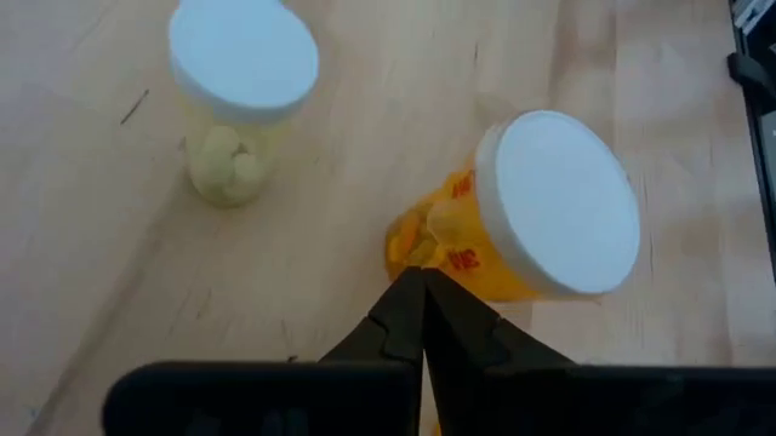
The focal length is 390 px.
Give the depth of the white cap at 559,207 relative to the camera. (in centimetres) Answer: approx. 8.8 cm
Alignment to the white cap at 559,207, two components please: lateral and vertical. (in centimetres) Answer: 2.8 cm to the right, 2.8 cm up
